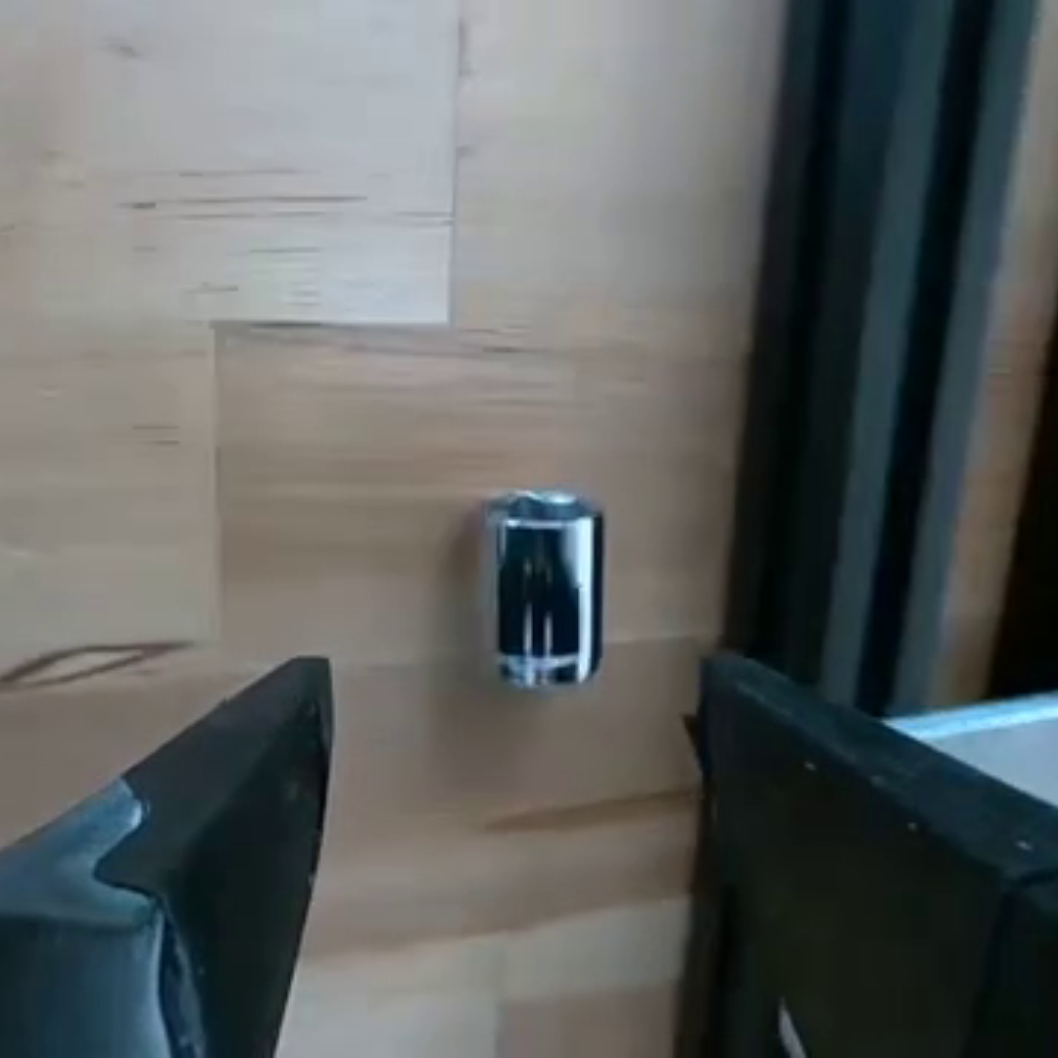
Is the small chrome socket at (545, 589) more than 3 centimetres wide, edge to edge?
nope
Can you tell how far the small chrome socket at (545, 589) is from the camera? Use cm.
around 12 centimetres
